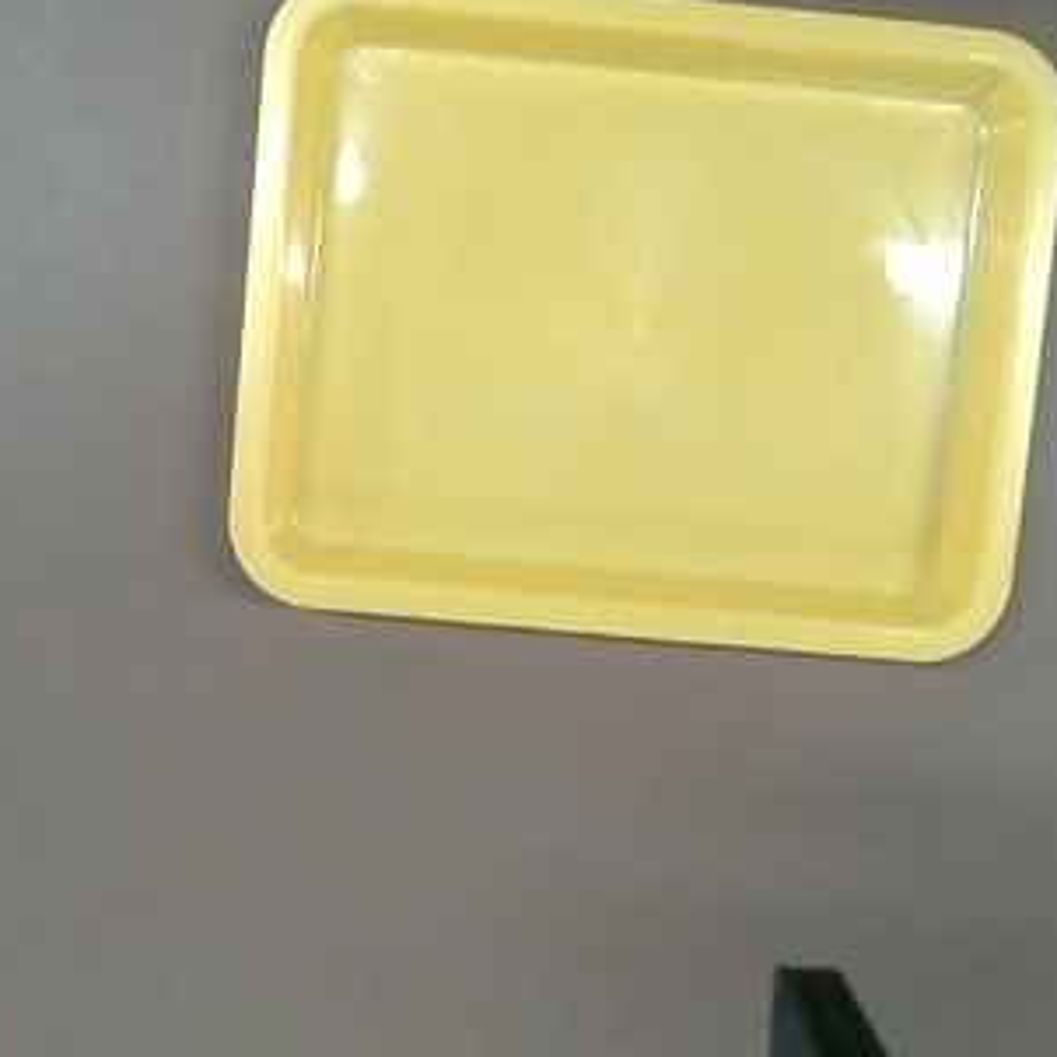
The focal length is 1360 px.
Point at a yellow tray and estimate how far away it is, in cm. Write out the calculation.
Position in the image: (652, 313)
Edges: (246, 281), (1040, 353)
Span in the image = √((1040 − 246)² + (353 − 281)²) = 797 px
Real span ≈ 33.6 cm
Depth = focal length × real span ÷ span in the image = 1360 × 33.6 ÷ 797 = 57.3 cm
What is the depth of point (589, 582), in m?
0.594
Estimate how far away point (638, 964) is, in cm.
61.2
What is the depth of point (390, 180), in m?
0.586
